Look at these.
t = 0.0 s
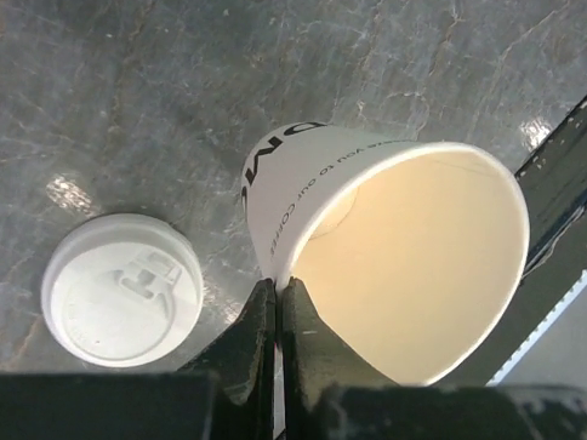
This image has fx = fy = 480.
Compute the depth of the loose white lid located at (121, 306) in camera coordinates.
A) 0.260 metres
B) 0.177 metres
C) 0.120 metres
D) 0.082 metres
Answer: A
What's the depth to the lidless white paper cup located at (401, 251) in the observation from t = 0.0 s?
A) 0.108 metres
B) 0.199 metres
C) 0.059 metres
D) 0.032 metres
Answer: B
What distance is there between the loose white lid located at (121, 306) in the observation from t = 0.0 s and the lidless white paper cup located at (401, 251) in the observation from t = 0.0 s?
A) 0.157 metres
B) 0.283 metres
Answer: A
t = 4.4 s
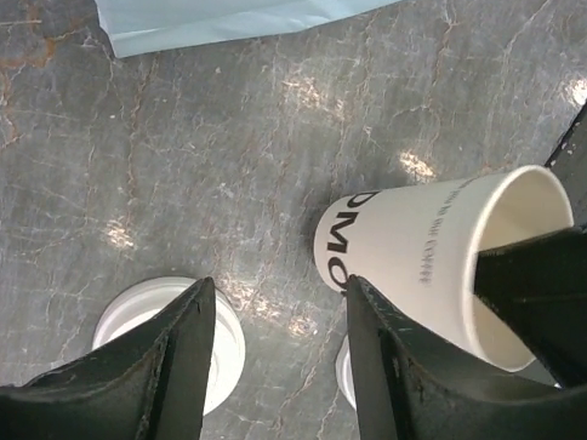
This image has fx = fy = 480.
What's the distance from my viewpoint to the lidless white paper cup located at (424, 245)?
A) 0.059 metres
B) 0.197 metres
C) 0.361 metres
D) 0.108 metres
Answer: B
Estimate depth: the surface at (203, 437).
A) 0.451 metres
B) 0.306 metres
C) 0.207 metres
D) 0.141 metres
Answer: B
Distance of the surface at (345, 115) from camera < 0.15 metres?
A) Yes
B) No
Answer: B
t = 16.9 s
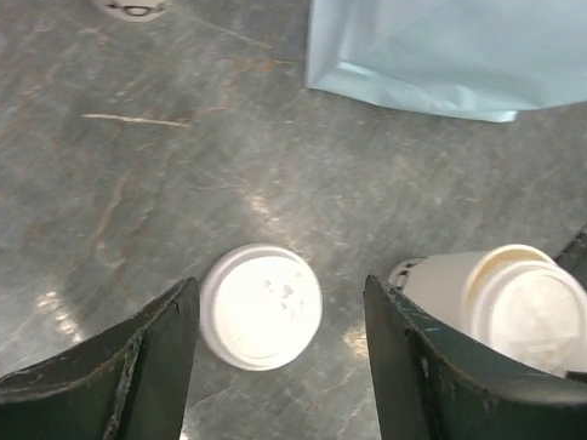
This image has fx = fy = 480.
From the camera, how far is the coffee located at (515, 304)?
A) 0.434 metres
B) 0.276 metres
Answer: B
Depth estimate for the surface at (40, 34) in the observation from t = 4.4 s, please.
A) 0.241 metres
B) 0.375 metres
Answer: A
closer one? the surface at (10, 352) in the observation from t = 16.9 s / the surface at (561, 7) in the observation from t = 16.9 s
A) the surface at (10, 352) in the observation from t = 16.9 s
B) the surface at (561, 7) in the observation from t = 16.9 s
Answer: B
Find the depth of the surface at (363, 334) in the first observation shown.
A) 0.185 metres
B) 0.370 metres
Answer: A
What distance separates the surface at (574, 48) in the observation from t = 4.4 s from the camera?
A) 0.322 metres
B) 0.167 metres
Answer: A
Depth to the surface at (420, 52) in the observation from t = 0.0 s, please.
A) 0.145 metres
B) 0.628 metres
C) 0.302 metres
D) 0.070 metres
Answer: C
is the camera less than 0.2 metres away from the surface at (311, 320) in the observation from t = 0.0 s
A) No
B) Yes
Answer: B
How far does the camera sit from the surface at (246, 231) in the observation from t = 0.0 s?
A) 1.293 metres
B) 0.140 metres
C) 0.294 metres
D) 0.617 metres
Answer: C
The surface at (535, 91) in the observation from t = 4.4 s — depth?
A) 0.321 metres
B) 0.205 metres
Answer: A
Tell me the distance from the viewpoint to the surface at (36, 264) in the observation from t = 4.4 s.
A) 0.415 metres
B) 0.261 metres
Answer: B
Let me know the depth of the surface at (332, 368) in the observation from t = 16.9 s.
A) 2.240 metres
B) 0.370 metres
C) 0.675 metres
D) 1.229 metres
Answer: B
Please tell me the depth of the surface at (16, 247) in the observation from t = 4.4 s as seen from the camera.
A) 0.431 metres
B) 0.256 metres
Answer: B
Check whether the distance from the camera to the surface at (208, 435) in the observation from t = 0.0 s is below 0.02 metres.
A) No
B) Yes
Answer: A
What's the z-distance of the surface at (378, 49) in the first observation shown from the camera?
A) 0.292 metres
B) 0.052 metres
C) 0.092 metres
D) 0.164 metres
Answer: A
